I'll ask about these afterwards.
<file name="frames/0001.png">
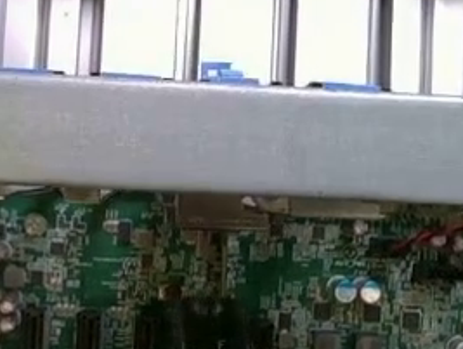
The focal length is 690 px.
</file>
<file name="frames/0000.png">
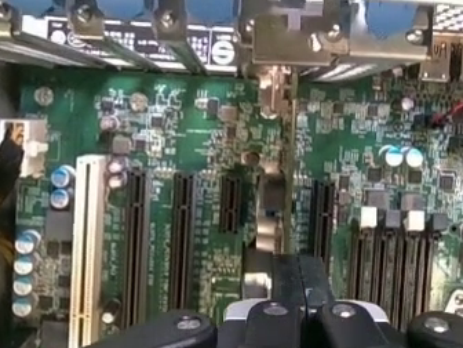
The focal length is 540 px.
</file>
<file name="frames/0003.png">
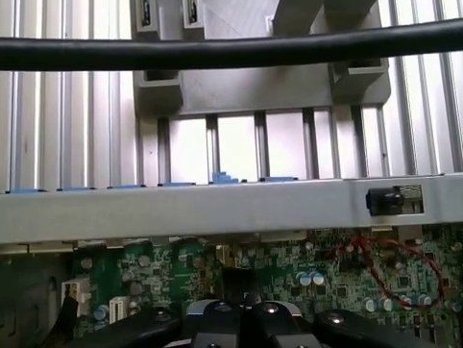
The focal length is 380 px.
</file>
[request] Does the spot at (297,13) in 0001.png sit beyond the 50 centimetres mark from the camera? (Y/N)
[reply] N
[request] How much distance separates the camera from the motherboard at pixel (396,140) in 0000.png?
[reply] 24.3 centimetres
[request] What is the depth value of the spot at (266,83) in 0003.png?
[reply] 31.1 centimetres
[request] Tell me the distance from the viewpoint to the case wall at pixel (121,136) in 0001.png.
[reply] 10.0 centimetres
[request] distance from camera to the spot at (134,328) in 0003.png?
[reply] 10.1 centimetres
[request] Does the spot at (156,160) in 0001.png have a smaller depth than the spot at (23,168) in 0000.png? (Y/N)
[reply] Y
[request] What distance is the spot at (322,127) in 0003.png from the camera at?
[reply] 31.5 centimetres
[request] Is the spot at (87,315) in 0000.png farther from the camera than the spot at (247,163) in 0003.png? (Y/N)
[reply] N
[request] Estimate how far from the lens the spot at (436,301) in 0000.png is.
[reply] 25.0 centimetres
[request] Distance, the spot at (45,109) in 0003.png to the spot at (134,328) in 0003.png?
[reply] 25.3 centimetres
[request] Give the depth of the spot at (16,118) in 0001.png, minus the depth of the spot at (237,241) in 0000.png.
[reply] -15.0 centimetres
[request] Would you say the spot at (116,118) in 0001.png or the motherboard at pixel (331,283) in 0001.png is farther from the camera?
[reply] the motherboard at pixel (331,283) in 0001.png
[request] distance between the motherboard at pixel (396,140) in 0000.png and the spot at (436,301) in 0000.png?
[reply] 7.7 centimetres
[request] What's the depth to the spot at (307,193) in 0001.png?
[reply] 10.5 centimetres
